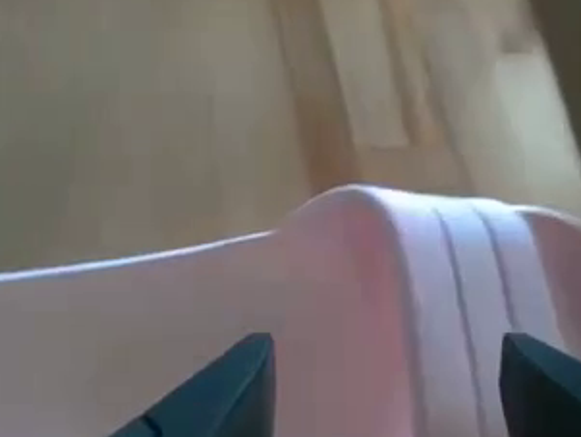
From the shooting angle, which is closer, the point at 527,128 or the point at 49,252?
the point at 49,252

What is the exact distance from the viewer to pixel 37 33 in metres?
0.225

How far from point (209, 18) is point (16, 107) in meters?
0.080

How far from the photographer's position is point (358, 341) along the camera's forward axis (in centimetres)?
18.4

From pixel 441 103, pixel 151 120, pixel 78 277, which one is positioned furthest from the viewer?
pixel 441 103

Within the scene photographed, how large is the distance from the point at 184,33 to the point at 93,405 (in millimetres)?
139

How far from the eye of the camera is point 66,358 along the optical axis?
0.175 m

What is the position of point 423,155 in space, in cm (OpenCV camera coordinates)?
(5.5, -2.5, 25.4)

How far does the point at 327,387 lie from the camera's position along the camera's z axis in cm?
18.2

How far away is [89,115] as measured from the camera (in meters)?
0.218

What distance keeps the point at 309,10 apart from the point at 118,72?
86 millimetres

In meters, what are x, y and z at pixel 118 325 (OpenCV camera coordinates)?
(-0.048, 0.030, 0.180)

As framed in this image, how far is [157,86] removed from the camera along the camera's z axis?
230mm

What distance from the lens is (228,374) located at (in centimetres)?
8.5

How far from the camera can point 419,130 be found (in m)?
0.258

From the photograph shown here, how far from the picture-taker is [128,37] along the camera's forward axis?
0.235 m

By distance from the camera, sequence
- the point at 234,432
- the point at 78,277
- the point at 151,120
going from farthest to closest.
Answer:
1. the point at 151,120
2. the point at 78,277
3. the point at 234,432

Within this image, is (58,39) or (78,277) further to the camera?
(58,39)

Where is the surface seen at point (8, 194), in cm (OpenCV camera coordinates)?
(-8.6, -0.7, 20.0)

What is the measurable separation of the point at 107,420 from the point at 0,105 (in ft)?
0.352

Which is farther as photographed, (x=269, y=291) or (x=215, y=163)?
(x=215, y=163)

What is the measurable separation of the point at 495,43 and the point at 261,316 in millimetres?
185
